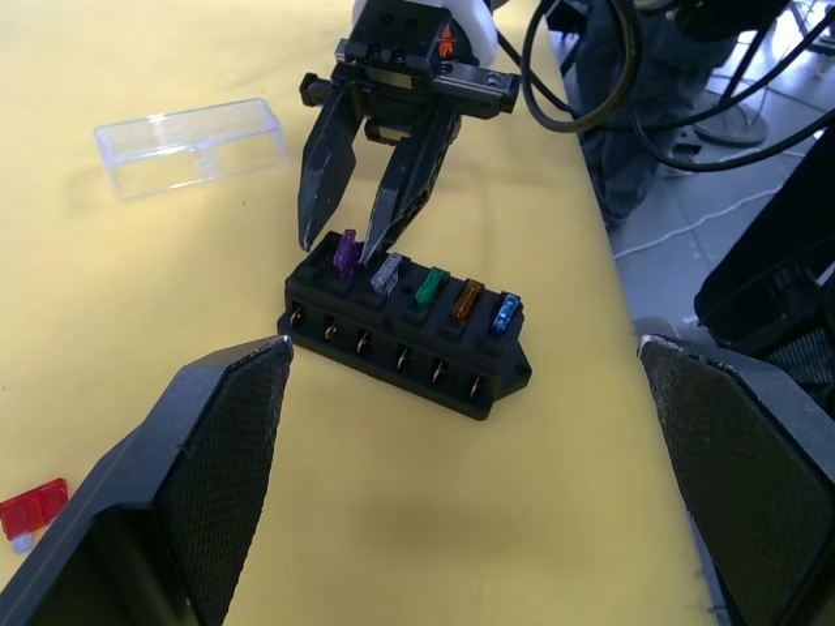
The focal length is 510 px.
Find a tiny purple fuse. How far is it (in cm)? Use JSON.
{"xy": [346, 257], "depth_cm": 20.5}
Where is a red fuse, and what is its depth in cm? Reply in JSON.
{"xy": [30, 511], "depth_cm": 16.8}
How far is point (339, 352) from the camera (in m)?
0.210
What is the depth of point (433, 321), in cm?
19.7
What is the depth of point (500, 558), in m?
0.172
